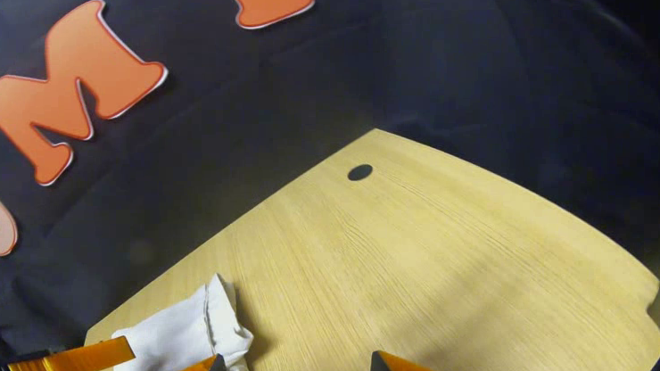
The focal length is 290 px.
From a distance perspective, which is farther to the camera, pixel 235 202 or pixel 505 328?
pixel 235 202

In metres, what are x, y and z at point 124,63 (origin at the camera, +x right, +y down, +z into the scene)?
(-0.317, -0.253, 0.341)

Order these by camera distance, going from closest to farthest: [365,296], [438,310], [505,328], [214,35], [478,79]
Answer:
[505,328]
[438,310]
[365,296]
[214,35]
[478,79]

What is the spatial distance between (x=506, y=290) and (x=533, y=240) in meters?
0.09

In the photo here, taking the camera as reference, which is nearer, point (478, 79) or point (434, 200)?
point (434, 200)

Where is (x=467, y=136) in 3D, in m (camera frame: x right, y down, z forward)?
(0.348, -0.152, 0.658)

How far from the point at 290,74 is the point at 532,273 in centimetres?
51.7

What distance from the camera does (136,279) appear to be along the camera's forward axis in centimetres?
53.8

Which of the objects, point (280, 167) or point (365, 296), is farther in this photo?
point (280, 167)

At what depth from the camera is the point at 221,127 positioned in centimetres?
49.4

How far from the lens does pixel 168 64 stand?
0.38 m

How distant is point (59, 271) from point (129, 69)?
559mm

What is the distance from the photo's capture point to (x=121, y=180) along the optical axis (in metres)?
0.44

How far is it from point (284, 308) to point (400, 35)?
643 millimetres

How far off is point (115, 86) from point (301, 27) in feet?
1.13

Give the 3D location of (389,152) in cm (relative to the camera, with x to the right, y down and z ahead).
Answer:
(12.5, -8.0, 59.1)

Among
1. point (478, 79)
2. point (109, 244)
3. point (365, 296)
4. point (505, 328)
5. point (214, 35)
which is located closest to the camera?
point (505, 328)

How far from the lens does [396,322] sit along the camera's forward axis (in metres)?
0.27

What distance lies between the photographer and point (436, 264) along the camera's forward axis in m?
0.32

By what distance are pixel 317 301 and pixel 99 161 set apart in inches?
18.32

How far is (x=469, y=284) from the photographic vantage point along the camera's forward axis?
0.898 ft

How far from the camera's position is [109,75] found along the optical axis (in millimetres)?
335

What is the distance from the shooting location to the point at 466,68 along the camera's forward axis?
1.850 ft
